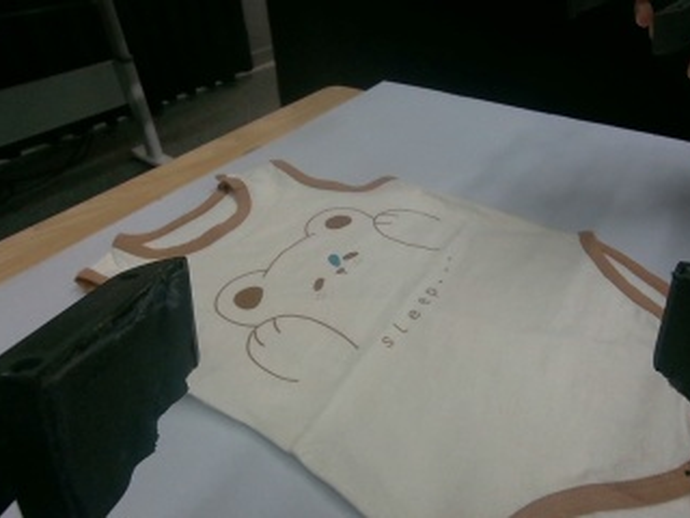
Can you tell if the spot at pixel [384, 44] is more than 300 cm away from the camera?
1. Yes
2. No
2. No
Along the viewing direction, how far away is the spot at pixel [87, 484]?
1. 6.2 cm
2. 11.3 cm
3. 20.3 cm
1. 6.2 cm
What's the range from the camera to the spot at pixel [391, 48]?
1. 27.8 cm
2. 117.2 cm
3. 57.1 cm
2. 117.2 cm
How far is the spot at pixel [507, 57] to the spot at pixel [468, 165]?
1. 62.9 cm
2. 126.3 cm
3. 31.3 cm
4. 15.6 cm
1. 62.9 cm
